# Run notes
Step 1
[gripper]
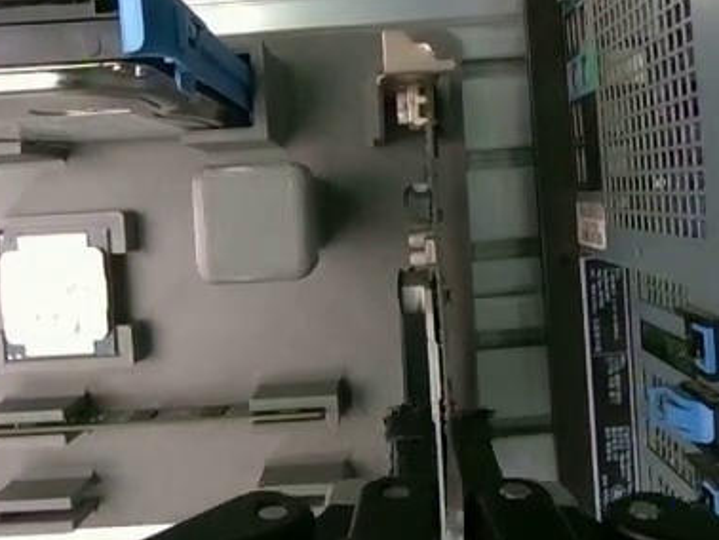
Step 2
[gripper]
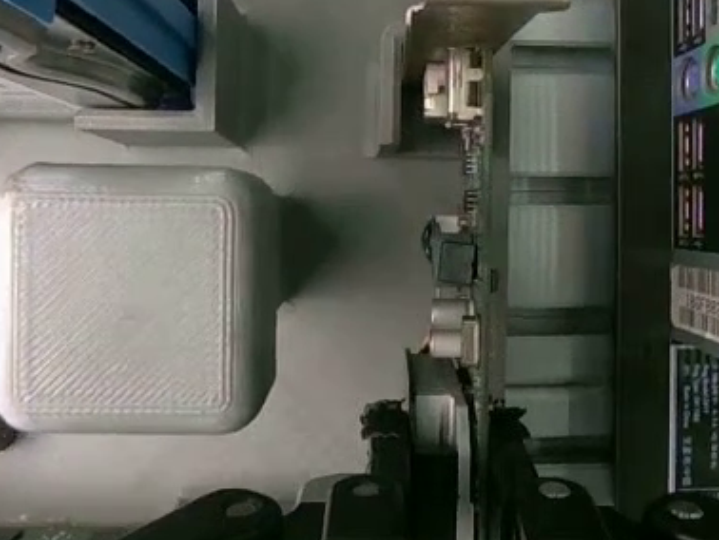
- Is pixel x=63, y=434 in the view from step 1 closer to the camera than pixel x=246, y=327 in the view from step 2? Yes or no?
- no
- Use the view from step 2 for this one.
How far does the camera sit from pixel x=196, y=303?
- 7.8 centimetres
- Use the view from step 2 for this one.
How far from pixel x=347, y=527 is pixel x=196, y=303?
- 4.0 centimetres
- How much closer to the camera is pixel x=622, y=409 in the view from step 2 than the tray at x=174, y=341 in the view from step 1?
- 11.5 centimetres
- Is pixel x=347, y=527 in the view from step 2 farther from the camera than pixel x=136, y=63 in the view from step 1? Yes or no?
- no
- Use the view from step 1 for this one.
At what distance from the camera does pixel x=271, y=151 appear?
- 31.5 centimetres
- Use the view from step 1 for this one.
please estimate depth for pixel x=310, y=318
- 32.2 centimetres
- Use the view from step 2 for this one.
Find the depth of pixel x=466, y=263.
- 14.8 centimetres
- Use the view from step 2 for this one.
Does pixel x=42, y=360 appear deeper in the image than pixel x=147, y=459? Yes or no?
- no
